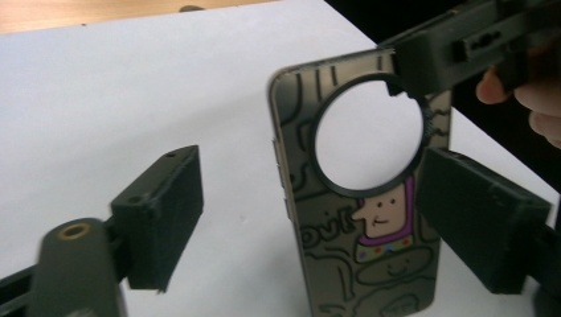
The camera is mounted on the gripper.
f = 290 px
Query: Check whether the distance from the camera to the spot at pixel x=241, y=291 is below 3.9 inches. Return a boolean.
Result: false
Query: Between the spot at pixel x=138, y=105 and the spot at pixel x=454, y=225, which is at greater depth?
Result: spot at pixel x=138, y=105
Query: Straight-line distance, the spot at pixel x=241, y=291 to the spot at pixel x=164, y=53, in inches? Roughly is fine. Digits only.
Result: 10
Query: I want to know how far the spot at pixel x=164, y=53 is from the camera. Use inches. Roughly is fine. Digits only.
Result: 12
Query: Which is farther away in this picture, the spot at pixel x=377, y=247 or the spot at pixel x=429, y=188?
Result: spot at pixel x=377, y=247
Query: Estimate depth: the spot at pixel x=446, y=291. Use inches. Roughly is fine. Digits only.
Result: 10
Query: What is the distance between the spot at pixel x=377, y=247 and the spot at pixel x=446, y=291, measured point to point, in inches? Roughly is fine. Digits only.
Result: 6
